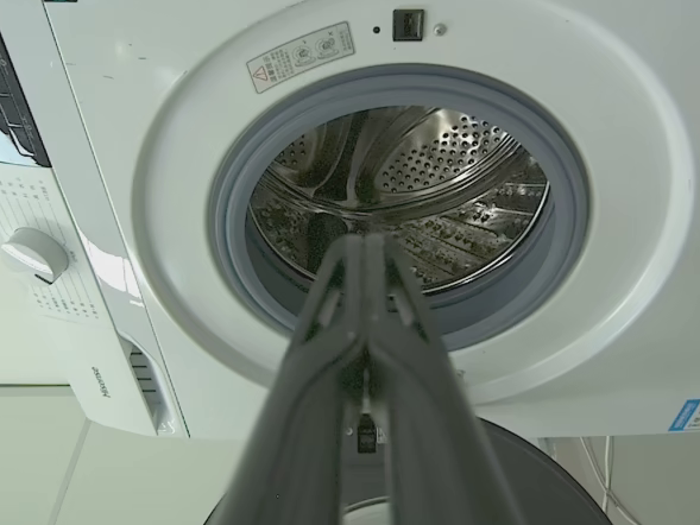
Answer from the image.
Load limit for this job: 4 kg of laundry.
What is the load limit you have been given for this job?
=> 4 kg of laundry
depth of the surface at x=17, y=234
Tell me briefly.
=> Maybe 52.0 cm.
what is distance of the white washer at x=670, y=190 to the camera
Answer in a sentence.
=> The white washer at x=670, y=190 sits about 49.3 cm away.
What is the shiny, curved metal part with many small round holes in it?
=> It is the drum of a front-loading washing machine.
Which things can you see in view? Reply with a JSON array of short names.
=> ["washing machine", "metal drum", "rubber door seal", "open door", "control dial", "warning label", "gripper fingers"]
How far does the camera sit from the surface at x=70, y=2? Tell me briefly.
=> Somewhere near 37.3 cm.
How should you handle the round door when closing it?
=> Push it gently by its rim until it latches, after making sure nothing is caught in the seal.
